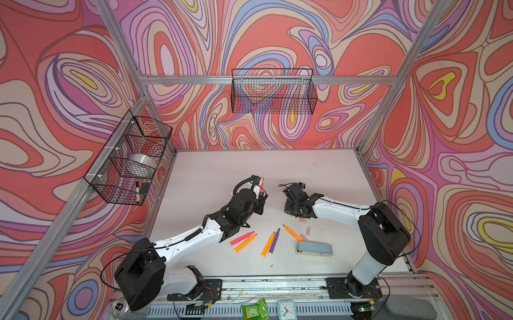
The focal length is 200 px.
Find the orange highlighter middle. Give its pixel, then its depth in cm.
(265, 251), 83.5 cm
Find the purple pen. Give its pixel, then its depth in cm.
(272, 245), 84.9 cm
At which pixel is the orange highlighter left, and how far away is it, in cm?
(245, 242), 85.8 cm
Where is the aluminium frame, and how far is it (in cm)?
(149, 99), 96.9 cm
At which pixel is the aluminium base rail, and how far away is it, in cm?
(310, 294), 73.9 cm
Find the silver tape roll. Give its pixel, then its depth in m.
(142, 164), 0.712 m
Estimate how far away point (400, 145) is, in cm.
93.0
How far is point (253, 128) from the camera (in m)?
1.172
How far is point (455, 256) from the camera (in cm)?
66.9
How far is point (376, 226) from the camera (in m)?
0.476
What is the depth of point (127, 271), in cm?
42.6
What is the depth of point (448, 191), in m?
0.693
